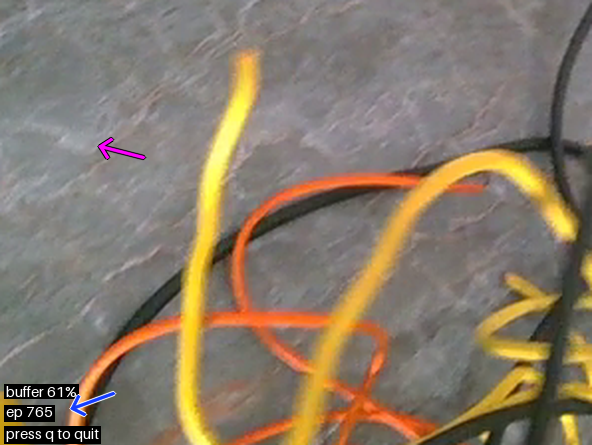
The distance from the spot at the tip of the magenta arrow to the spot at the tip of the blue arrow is 49 millimetres.
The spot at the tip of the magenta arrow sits 160 millimetres from the camera.
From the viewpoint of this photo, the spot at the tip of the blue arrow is 148 millimetres away.
